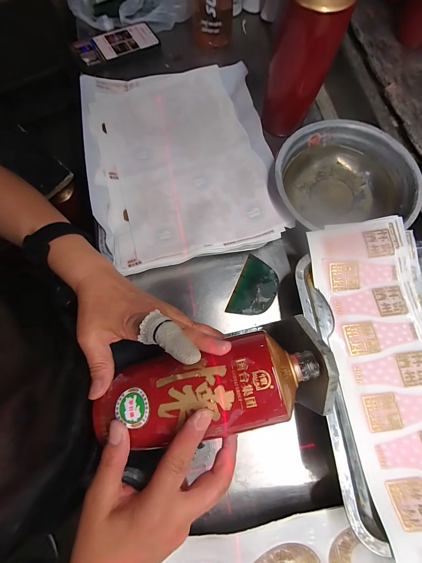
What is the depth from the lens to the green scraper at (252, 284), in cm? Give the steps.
Edge pixels: (253, 254), (228, 313)
Real size across the view ≈ 9.2 cm
Size in the image = sqrt((253 - 228)^2 + (313 - 254)^2) = 64 px
Focal length ≈ 250 px
Distance from the camera = focal length * real size / size in the image = 250 * 9.2 / 64 = 35.9 cm
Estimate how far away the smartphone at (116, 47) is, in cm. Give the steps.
Edge pixels: (78, 56), (153, 32)
Real size across the view ≈ 15.3 cm
Size in the image = sqrt((153 - 78)^2 + (56 - 32)^2) = 79 px
Distance from the camera = focal length * real size / size in the image = 250 * 15.3 / 79 = 48.4 cm
